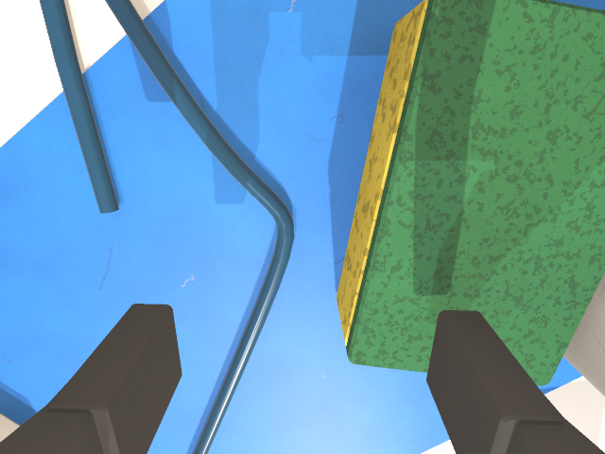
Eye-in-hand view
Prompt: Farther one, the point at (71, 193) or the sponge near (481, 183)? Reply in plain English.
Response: The point at (71, 193) is further.

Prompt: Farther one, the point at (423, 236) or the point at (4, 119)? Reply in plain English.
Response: The point at (4, 119) is further.

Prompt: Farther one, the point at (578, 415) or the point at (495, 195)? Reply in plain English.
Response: The point at (578, 415) is further.

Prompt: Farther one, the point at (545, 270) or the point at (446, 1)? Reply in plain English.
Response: The point at (545, 270) is further.

